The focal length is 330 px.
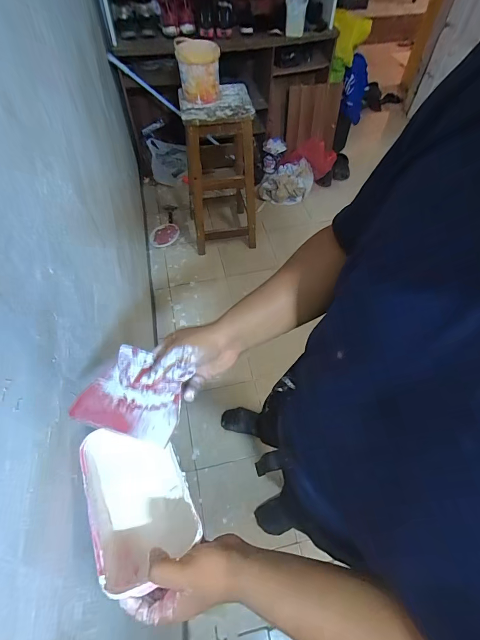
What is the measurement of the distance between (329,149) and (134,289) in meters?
1.598

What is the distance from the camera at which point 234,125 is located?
1348 mm

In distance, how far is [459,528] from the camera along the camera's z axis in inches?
6.89

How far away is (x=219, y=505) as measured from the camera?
1140mm

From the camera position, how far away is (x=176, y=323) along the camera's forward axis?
1556mm

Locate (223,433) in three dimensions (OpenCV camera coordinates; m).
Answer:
(-0.067, 0.458, 1.318)

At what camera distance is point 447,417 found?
0.617 ft

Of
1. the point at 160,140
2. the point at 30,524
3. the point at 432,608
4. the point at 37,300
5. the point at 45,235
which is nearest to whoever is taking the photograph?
the point at 432,608

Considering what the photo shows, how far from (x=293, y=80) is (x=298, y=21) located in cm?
31.2

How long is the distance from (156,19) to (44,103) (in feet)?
4.521

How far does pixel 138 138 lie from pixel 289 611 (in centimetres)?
227.8

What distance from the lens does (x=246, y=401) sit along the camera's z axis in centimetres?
141.6

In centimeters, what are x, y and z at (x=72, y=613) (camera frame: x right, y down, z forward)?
(-19.7, 34.6, 38.4)

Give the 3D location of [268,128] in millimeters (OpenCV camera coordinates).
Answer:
(190, -1283, 2185)

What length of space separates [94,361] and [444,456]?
0.594m

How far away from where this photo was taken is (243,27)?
6.053 feet

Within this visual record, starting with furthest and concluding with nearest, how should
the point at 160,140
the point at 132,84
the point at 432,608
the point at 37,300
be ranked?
the point at 160,140 > the point at 132,84 > the point at 37,300 > the point at 432,608

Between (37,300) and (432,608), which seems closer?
(432,608)

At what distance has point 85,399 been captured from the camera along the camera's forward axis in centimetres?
38.9

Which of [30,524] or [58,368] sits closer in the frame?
[30,524]

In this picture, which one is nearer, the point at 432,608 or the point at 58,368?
the point at 432,608

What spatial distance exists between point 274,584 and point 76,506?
283 millimetres

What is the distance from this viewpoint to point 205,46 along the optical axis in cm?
125.4
